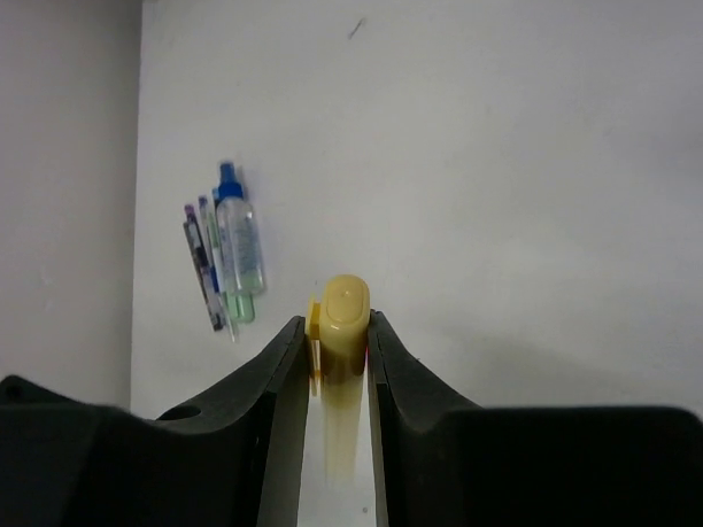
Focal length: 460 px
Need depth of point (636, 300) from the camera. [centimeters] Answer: Estimated at 19.7 cm.
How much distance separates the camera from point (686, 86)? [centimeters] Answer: 18.2 cm from the camera.
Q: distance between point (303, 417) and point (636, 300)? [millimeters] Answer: The distance is about 159 mm.
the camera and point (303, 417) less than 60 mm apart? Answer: no
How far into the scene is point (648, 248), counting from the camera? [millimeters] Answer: Point (648, 248) sits about 194 mm away.
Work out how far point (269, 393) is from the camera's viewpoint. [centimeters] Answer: I'd say 8.3 cm.
